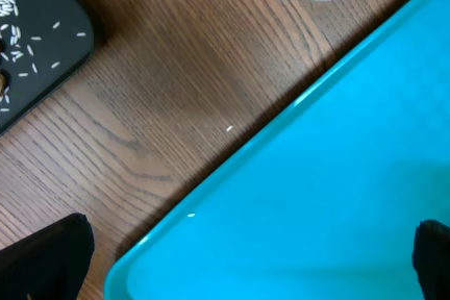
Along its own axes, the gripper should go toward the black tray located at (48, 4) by 13.9 centimeters left and 3.8 centimeters up.
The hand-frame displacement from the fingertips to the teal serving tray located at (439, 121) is 15.2 centimeters right, 5.6 centimeters down and 17.6 centimeters forward.
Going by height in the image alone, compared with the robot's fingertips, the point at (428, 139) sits higher.
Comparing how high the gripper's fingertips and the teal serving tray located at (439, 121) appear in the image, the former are lower.
